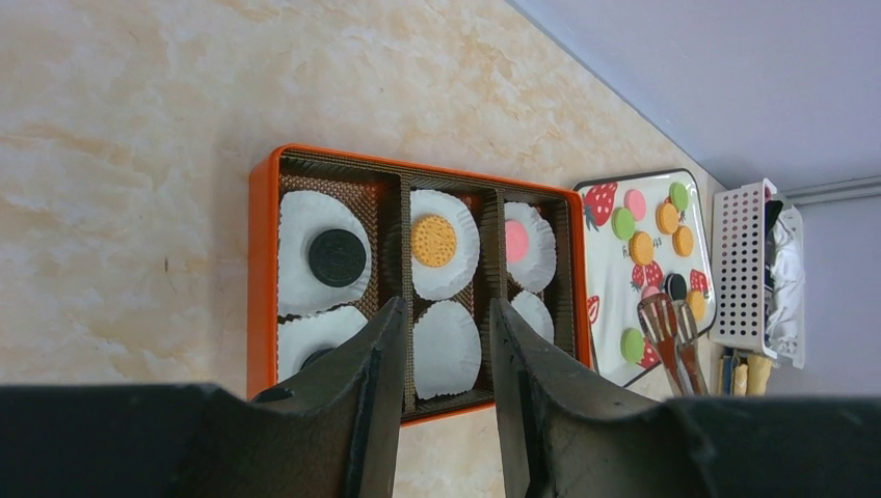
(1) The distance from the gripper fingertips to the orange box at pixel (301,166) is what in inches? Round it. Number only.
Solution: 9
(2) is the orange cookie at pixel (432,238) more right than the gripper fingers
Solution: No
(3) Going 3.9 inches along the direction the fingers point: short of the black cookie at pixel (338,256) still?
Solution: Yes
(4) What is the forward (approach-axis) distance from the jaw tips to the pink cookie at pixel (515,230) in inches? Round it. Number only.
Solution: 9
(5) Along the approach direction, how far must the gripper still advance to reach the orange cookie at pixel (432,238) in inches? Round it. Number only.
Solution: 7
(6) Relative to where the hand is now, is the black cookie at pixel (338,256) left or right?
Solution: left
